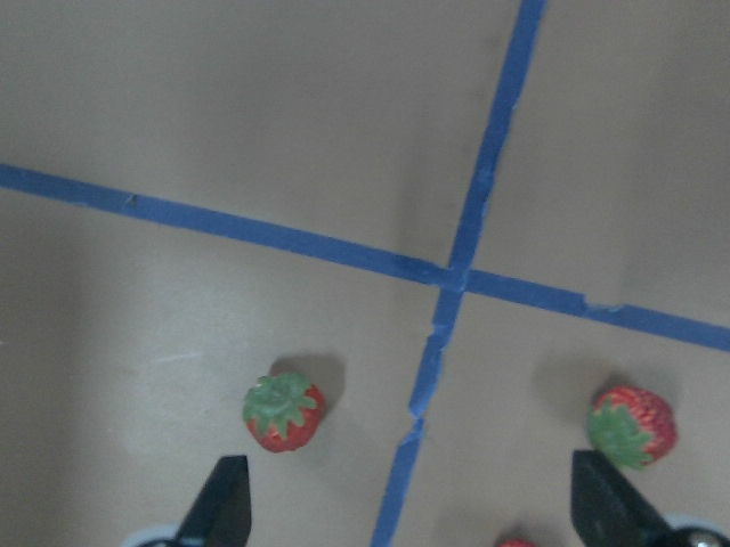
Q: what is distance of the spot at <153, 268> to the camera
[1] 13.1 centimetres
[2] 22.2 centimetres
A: [2]
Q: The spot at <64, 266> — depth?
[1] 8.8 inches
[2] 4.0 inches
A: [1]
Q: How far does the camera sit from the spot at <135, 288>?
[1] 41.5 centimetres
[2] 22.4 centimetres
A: [2]
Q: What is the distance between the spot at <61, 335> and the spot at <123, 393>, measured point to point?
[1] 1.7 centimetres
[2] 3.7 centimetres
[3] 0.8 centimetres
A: [2]
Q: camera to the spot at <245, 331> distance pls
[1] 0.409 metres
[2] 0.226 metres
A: [2]
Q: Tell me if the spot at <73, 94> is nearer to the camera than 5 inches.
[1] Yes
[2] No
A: [2]
